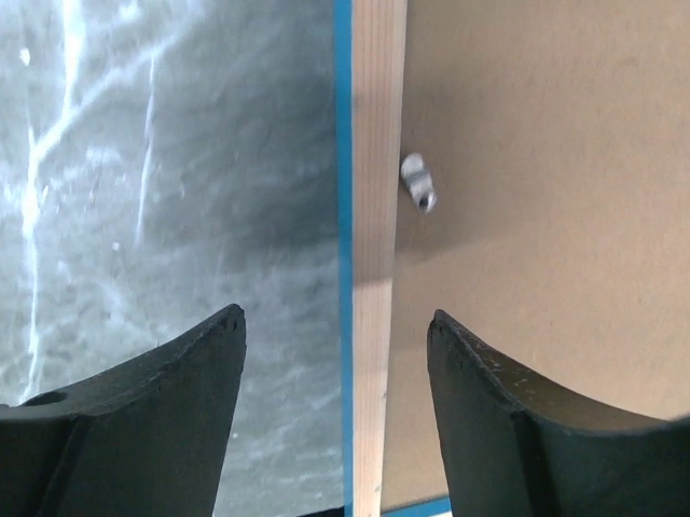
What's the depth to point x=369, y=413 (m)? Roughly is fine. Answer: 0.21
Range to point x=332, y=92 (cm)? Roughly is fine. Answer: 14
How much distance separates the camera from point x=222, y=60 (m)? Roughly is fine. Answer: 0.13
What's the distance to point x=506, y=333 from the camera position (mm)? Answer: 210
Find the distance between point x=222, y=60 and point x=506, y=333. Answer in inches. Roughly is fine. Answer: 6
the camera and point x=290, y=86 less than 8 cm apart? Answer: Nope
